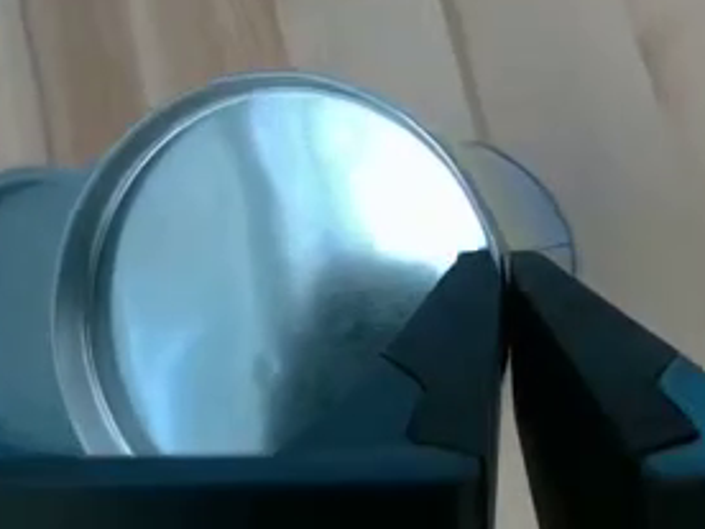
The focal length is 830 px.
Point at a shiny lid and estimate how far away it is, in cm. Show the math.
Pixel: (277, 218)
Opposite edges: (72, 416), (401, 113)
Span in pixels = √((401 − 72)² + (416 − 113)²) = 447 px
Real span ≈ 6.5 cm
Distance from the camera = focal length × real span ÷ span in pixels = 830 × 6.5 ÷ 447 = 12.1 cm
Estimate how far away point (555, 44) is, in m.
0.199
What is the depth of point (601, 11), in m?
0.196
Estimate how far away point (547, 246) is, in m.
0.196
